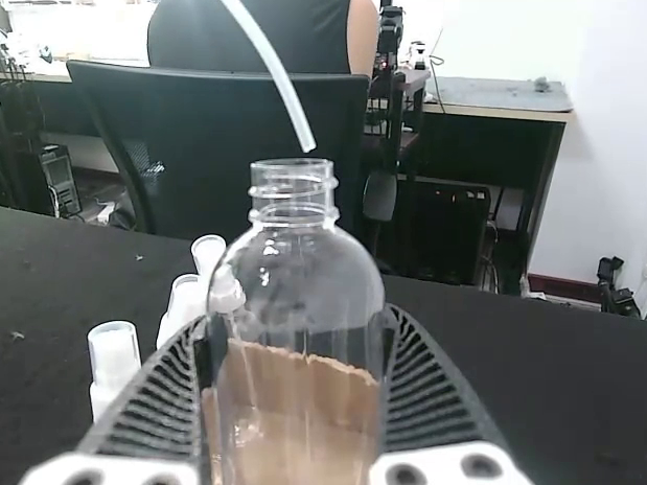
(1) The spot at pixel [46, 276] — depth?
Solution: Roughly 48.8 cm
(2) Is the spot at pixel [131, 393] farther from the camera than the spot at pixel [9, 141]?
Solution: No
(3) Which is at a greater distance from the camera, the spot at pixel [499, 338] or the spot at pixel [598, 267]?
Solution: The spot at pixel [598, 267]
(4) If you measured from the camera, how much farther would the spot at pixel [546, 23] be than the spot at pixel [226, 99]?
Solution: Roughly 77.0 cm
